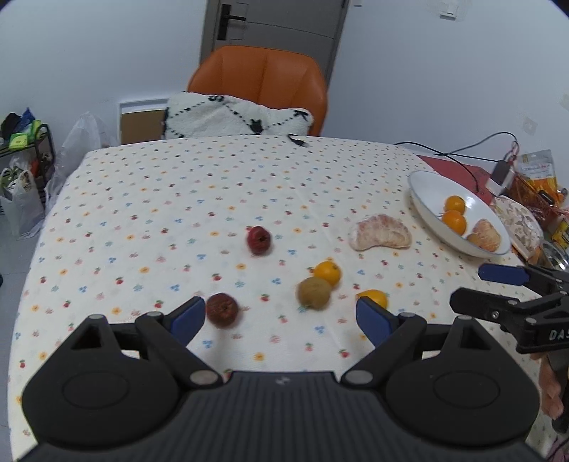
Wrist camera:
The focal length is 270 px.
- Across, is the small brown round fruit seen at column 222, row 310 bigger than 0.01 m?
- yep
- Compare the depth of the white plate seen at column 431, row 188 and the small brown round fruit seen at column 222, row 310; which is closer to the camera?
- Closer: the small brown round fruit
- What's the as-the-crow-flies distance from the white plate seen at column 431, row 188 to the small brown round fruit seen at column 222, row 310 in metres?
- I'd say 0.408 m.
